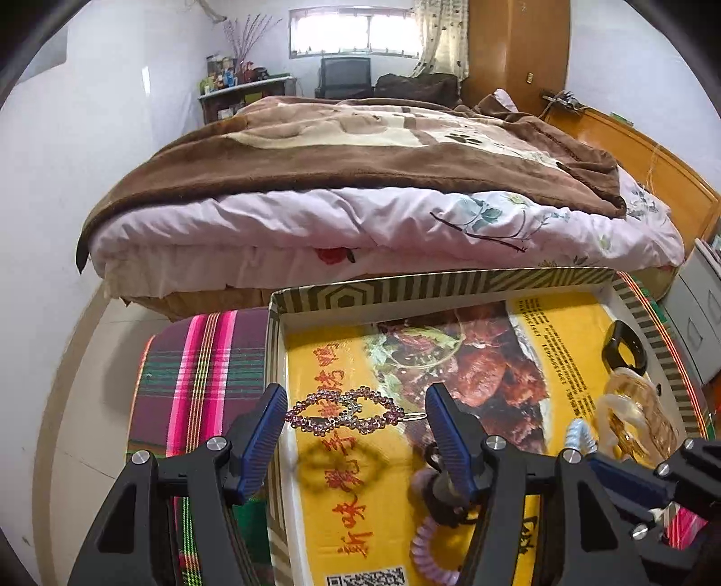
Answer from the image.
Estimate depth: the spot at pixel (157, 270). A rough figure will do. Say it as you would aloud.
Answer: sixteen inches
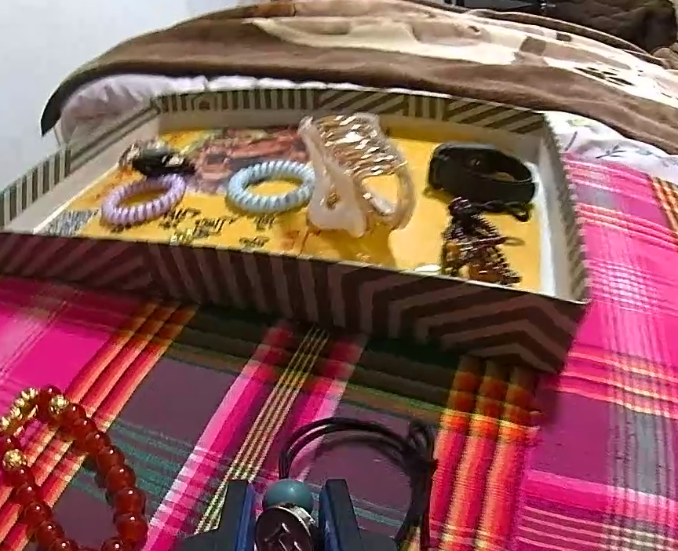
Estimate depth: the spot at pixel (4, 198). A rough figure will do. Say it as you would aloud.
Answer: ten inches
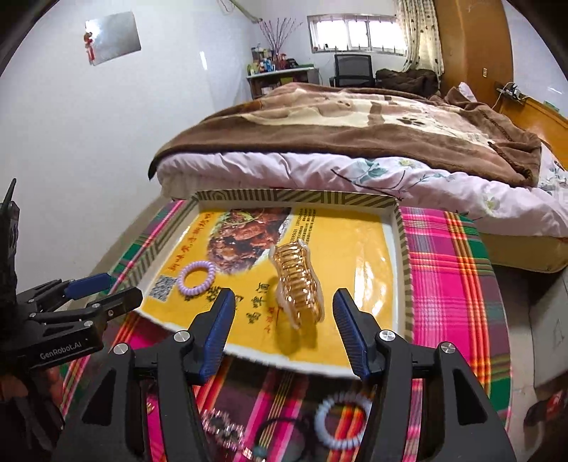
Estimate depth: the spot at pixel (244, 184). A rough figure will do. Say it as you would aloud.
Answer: twenty-five inches
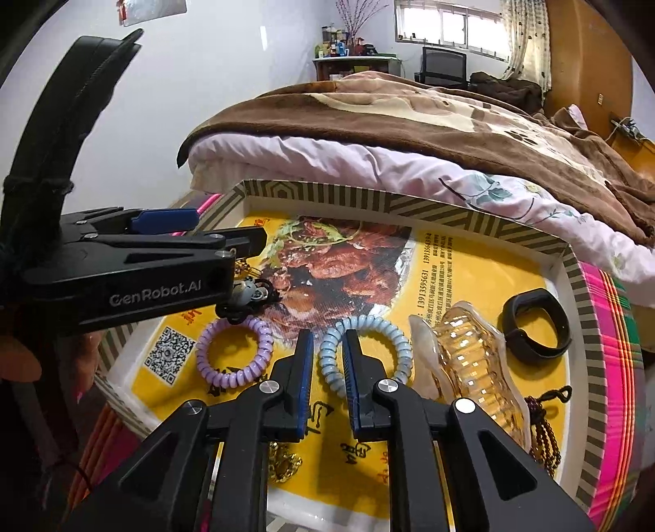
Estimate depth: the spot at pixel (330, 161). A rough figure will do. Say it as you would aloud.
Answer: eighteen inches
